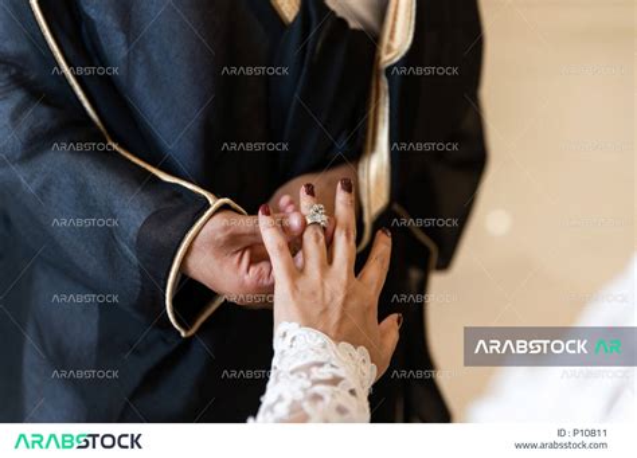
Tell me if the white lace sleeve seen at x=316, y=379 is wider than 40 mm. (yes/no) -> yes
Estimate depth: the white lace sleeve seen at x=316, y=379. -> 96.7 cm
